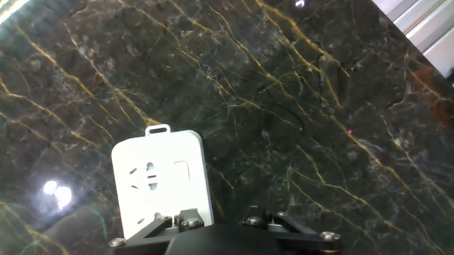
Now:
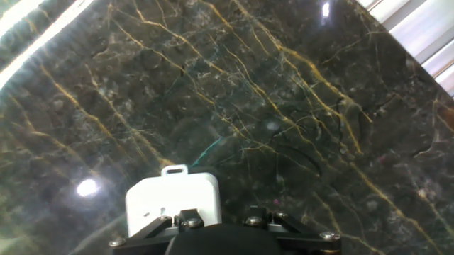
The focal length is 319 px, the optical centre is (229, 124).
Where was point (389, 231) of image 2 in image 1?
[369, 179]
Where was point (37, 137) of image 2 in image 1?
[12, 99]
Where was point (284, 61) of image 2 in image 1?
[266, 19]
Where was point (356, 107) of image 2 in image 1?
[335, 62]
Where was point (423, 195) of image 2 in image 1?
[398, 144]
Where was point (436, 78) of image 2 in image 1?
[406, 35]
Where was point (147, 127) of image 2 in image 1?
[131, 86]
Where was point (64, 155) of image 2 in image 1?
[43, 117]
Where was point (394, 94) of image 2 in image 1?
[369, 50]
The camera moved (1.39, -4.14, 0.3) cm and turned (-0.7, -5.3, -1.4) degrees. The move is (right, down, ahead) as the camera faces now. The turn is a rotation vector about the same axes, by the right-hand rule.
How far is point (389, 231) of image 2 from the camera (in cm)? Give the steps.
Match in image 1: (369, 179)
Lens distortion: small
With the camera's turn undone = (369, 179) rotated by (0.7, 5.3, 1.4) degrees = (404, 181)
Parallax in y = 181 - 231 = -50 px
Pixels from centre = 181 - 124 = 57 px
Depth = (focal length * move down - pixels from centre * move ahead) / parallax = (319 * (-4.14) - 57 * 0.3) / (-50) = (-1320.66 - 17.1) / (-50) = -1337.76 / (-50) = 26.8 cm
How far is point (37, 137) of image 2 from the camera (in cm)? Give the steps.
Match in image 1: (12, 99)
Lens distortion: small
With the camera's turn undone = (12, 99) rotated by (0.7, 5.3, 1.4) degrees = (53, 92)
Parallax in y = 92 - 137 = -45 px
Pixels from centre = 92 - 124 = -32 px
Depth = (focal length * move down - pixels from centre * move ahead) / parallax = (319 * (-4.14) - (-32) * 0.3) / (-45) = (-1320.66 - (-9.6)) / (-45) = -1311.06 / (-45) = 29.1 cm
